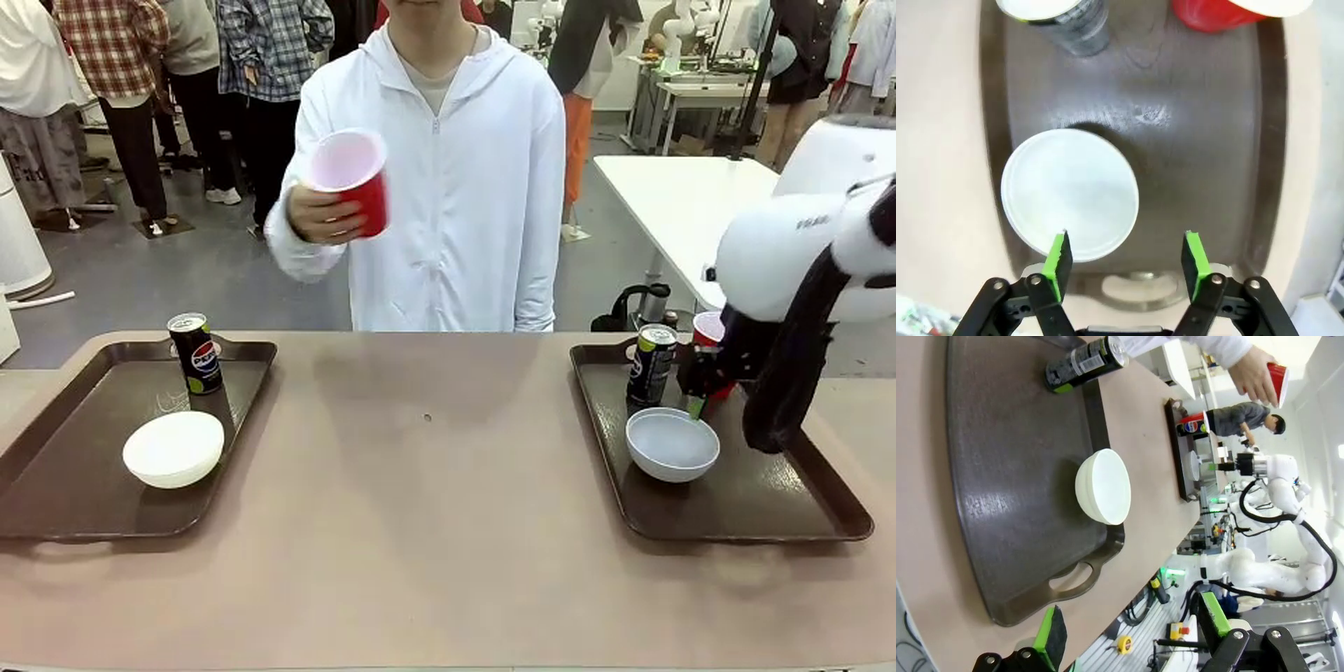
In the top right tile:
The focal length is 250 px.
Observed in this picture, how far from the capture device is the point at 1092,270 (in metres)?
0.28

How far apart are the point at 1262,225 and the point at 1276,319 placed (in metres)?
0.19

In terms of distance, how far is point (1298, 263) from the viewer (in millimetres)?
1272

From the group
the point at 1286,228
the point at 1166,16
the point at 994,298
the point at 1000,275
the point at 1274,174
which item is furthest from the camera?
the point at 1000,275

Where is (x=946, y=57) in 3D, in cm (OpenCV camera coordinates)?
(-19.4, -12.9, 21.3)

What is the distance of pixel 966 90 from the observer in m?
0.22

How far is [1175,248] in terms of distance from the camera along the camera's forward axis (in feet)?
0.86

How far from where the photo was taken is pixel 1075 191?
21.7 centimetres

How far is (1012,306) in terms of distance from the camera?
8.8 cm

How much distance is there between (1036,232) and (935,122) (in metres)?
0.18

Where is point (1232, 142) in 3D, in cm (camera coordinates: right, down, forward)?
(10.8, -3.0, 22.7)

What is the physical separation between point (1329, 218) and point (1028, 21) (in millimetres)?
1761

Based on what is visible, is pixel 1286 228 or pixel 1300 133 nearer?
pixel 1300 133

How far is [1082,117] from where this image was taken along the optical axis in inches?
8.91

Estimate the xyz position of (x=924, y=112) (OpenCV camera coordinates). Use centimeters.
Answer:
(-23.3, -7.3, 23.3)

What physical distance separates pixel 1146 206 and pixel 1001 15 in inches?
9.60

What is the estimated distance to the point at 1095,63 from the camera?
21.2 centimetres

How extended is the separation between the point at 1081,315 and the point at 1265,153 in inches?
11.58

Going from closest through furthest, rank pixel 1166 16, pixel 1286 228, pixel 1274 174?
pixel 1166 16 → pixel 1274 174 → pixel 1286 228

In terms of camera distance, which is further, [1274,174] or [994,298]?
[1274,174]

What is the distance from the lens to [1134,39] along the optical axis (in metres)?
0.20

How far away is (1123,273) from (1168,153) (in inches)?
5.67
